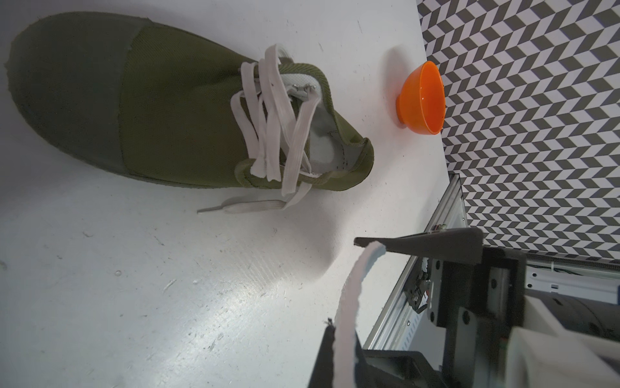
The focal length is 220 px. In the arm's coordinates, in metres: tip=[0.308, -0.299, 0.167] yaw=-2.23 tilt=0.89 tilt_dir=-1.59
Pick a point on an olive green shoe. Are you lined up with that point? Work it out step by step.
Olive green shoe: pixel (174, 101)
Spot straight below the gripper: (212, 264)
Gap right in the image ≈ -0.037 m
Gap up in the image ≈ 0.118 m
Image right, in the arm's axes = (cos(yaw), sin(yaw)) = (cos(-2.23), sin(-2.23)) = (-0.612, -0.790)
Image up, in the arm's axes = (-sin(yaw), cos(yaw)) = (0.790, -0.612)
Move = gap right × image right + gap up × image up = -0.037 × (-0.612, -0.790) + 0.118 × (0.790, -0.612) = (0.116, -0.043) m
Target = tip + move = (0.308, -0.299) + (0.116, -0.043) = (0.424, -0.342) m
Length of the move = √(0.116² + (-0.043)²) = 0.124 m
Lined up (within 0.02 m)? 0.124 ≥ 0.02, so no
